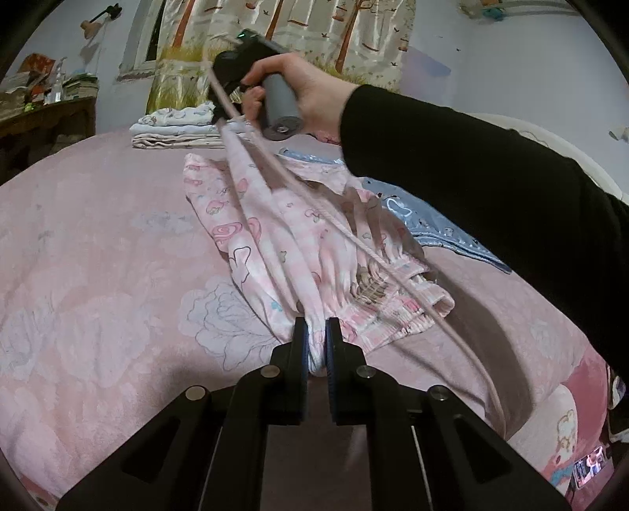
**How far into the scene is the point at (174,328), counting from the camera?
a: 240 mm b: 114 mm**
b: 114 mm

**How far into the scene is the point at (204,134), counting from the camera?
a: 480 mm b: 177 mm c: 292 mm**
a: 480 mm

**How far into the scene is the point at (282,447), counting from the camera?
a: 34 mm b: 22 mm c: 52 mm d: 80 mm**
d: 80 mm

